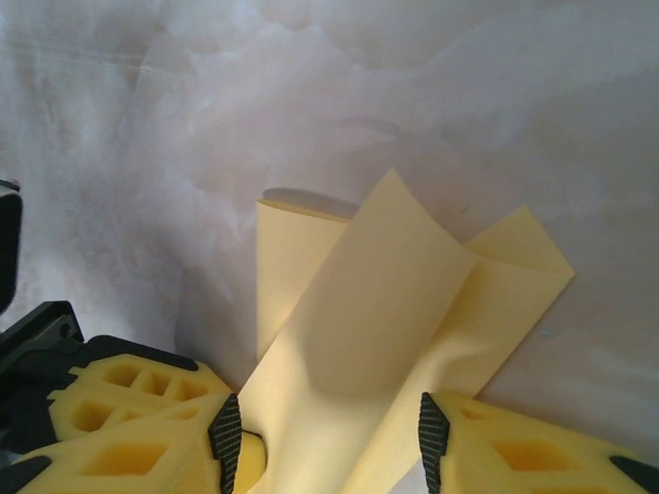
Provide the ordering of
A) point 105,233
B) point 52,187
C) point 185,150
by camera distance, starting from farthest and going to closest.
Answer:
point 52,187 > point 105,233 > point 185,150

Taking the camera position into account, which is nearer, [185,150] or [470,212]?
[470,212]

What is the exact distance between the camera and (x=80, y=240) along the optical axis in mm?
230

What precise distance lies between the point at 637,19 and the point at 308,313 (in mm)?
90

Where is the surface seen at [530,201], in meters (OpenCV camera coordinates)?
(0.036, -0.008, 0.075)

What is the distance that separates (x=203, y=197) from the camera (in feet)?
0.469

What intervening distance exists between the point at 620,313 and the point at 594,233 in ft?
0.046

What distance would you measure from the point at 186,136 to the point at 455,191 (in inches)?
3.86

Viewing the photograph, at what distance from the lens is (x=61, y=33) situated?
195mm

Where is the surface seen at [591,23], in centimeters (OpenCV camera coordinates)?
(4.1, -3.5, 6.5)

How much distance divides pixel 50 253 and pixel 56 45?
13.3cm

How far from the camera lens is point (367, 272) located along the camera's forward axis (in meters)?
0.099

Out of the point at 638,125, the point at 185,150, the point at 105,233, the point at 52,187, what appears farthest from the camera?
the point at 52,187

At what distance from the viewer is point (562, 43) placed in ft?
0.223

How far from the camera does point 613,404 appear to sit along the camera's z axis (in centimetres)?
7.2

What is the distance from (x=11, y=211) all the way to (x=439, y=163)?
0.387 ft

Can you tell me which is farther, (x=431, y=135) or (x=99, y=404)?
(x=99, y=404)

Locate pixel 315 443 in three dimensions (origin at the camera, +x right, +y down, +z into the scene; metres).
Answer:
(-0.004, 0.057, 0.120)

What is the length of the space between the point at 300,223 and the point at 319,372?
4.1 centimetres

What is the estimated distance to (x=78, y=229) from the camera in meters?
0.228

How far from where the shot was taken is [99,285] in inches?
8.79

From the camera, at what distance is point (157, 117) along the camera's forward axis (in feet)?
0.502

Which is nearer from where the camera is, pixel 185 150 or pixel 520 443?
pixel 520 443
